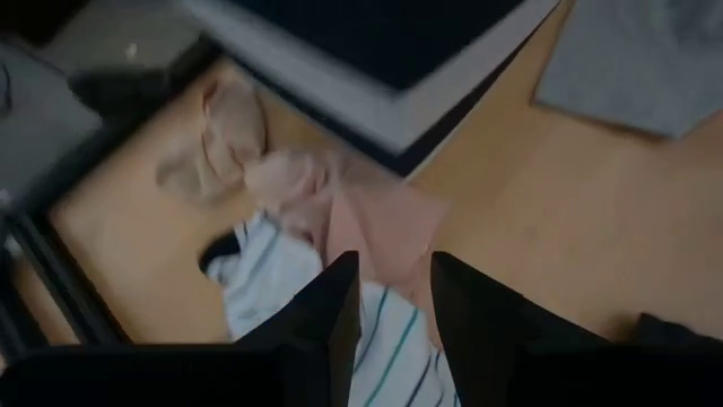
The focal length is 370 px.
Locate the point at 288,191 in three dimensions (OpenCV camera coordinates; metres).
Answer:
(-0.061, -0.013, 0.296)

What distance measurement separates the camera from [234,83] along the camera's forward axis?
0.343 metres

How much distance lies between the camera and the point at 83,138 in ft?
1.197

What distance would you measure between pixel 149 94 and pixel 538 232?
380 millimetres

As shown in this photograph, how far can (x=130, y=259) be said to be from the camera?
0.325 m

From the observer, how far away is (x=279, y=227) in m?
0.261

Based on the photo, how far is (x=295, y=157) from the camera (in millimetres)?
299

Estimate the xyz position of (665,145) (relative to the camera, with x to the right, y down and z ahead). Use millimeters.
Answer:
(243, -50, 291)

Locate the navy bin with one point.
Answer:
(373, 57)

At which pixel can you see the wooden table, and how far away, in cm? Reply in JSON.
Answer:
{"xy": [588, 226], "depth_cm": 28.1}

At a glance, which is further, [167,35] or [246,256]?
[167,35]

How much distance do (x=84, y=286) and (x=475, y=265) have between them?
0.335m

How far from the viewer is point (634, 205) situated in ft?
0.920

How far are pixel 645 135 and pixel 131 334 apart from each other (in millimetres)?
456

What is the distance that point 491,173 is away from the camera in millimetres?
304

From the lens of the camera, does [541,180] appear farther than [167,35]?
No

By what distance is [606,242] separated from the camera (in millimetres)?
275

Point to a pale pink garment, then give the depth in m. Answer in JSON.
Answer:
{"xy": [373, 221], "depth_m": 0.293}

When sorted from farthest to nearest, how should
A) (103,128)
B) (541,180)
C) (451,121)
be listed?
(103,128) → (541,180) → (451,121)

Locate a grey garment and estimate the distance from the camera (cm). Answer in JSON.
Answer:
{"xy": [644, 62], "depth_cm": 31.5}

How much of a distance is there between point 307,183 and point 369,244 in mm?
69
